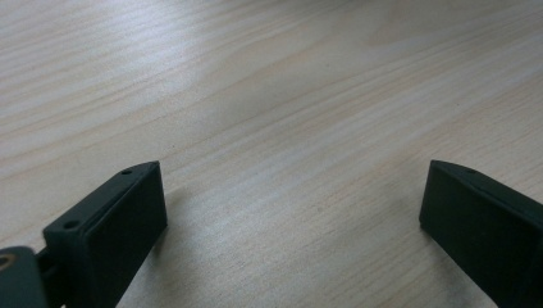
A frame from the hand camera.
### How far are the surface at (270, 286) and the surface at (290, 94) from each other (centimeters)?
8.0 cm

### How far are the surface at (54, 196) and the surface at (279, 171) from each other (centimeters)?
8.7 cm

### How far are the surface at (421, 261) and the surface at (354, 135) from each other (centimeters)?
5.3 cm

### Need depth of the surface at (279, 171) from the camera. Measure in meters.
0.110 m

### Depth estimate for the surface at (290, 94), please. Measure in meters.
0.128 m

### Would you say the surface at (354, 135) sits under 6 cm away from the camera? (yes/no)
no

